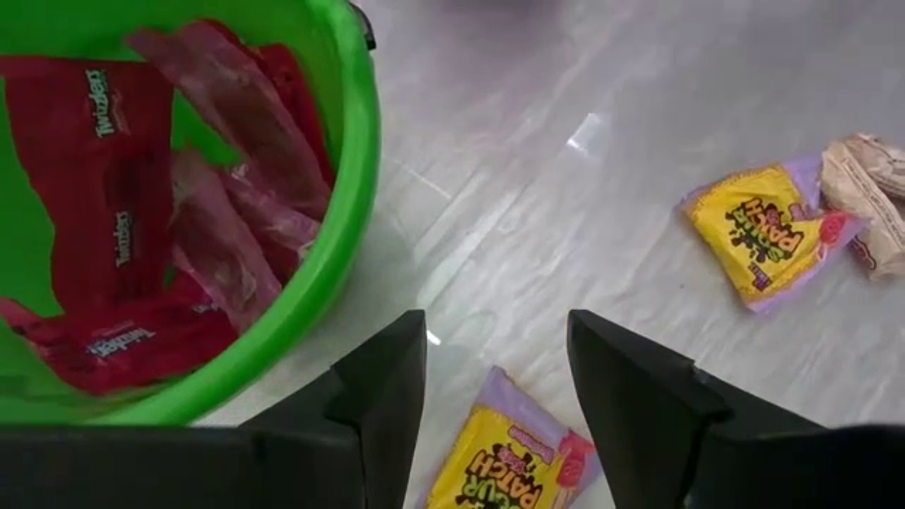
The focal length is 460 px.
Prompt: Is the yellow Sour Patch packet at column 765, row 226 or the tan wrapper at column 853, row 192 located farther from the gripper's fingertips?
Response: the tan wrapper

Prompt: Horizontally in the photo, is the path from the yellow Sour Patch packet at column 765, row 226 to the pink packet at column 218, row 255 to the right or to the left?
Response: left

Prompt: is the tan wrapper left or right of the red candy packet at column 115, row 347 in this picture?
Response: right

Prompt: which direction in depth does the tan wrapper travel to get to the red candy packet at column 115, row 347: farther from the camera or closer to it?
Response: closer

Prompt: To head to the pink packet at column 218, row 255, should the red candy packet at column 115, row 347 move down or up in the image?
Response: up

